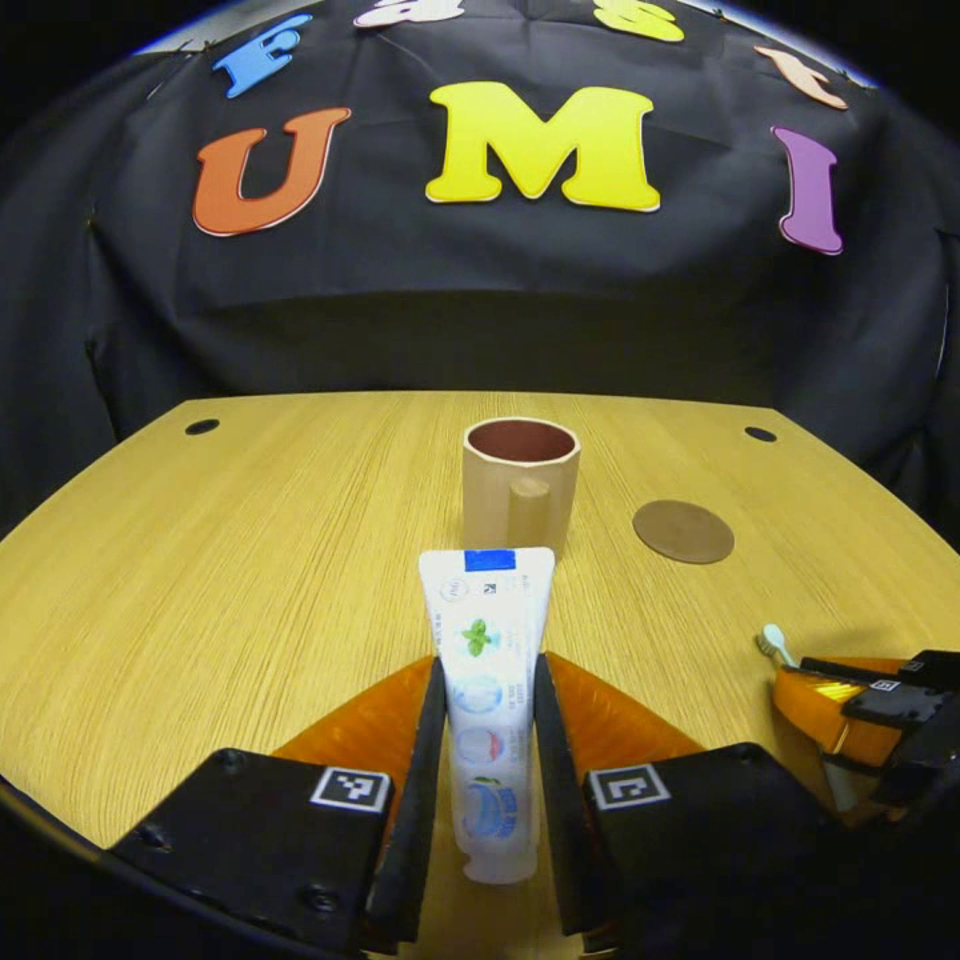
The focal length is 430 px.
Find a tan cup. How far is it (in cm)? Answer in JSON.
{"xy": [516, 448], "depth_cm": 31.5}
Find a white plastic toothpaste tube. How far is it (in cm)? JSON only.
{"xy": [487, 584], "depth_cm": 12.8}
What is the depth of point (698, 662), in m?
0.223
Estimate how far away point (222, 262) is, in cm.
50.0
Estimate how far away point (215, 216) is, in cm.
45.9
